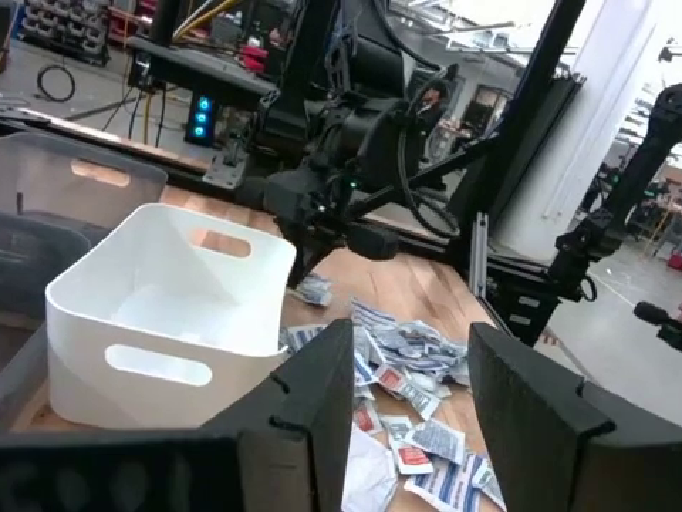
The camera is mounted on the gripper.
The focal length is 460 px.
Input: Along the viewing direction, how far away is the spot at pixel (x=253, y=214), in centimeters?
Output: ~73.0 cm.
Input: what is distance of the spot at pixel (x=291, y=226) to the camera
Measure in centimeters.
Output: ~45.3 cm.
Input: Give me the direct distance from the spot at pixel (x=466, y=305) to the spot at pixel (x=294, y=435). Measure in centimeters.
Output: ~65.7 cm.
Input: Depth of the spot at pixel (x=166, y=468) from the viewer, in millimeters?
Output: ~37 mm.
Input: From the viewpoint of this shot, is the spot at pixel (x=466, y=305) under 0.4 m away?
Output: No.
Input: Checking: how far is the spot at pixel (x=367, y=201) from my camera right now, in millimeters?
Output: ~479 mm.
